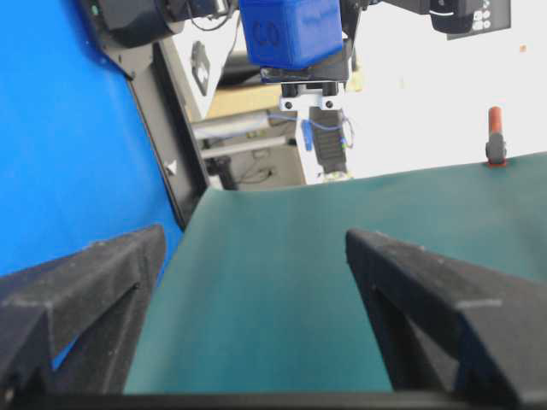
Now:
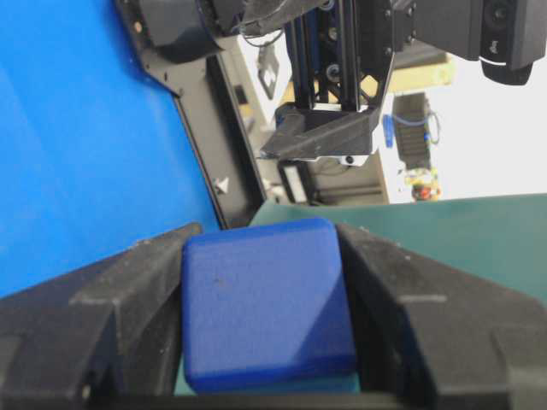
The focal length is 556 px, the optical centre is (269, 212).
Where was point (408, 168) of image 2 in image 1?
[326, 172]
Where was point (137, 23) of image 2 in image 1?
[93, 6]
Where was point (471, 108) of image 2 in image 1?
[380, 115]
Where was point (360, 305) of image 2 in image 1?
on the gripper
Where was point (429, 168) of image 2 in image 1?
[345, 171]
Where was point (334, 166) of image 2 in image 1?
[254, 175]
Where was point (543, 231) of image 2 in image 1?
[460, 194]
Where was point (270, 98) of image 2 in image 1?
[204, 94]
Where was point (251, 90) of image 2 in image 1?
[186, 89]
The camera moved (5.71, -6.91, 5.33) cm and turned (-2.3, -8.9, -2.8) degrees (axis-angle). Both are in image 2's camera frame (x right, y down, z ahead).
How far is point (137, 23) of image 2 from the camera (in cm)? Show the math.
In image 1: (93, 6)
Lens distortion: small
With the camera's turn undone = (93, 6) rotated by (2.3, 8.9, 2.8) degrees = (193, -18)
Disparity in x = 193 − 137 = 56 px
Pixels from centre = 193 − 269 = -76 px
Depth = (focal length × move right − pixels from centre × move ahead) / disparity = (556 × 5.71 − (-76) × 5.33) / 56 = (3174.76 − (-405.08)) / 56 = 3579.84 / 56 = 63.9 cm
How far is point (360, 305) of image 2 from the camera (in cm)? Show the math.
In image 1: it moves with the camera, so can't triangulate
Depth by eye ≈ 13.1 cm
